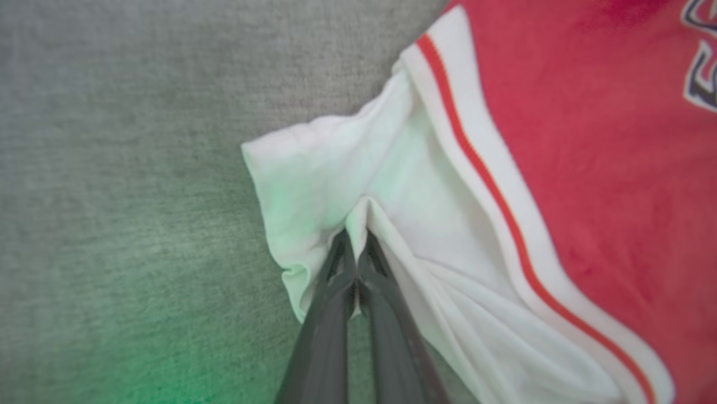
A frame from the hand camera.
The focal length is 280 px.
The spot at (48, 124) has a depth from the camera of 6.8 centimeters.
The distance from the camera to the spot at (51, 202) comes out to 6.8 centimeters.
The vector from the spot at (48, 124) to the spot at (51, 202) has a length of 2.0 centimeters.
